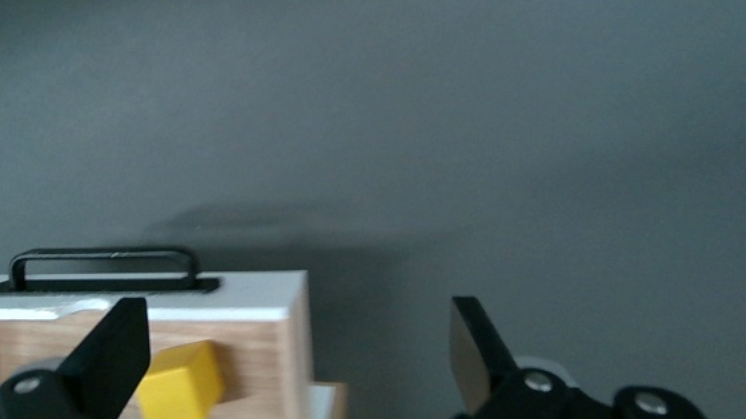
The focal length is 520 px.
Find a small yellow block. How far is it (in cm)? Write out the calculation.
Position in the image: (179, 390)
Endpoints: (137, 398), (219, 377)
Span in pixels = √((219 - 137)² + (398 - 377)²) = 85 px
Actual span ≈ 6.7 cm
Depth = focal length · actual span / span in pixels = 520 · 6.7 / 85 = 41.0 cm
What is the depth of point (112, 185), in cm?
55.4
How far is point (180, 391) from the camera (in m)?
0.402
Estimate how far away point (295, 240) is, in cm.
54.0
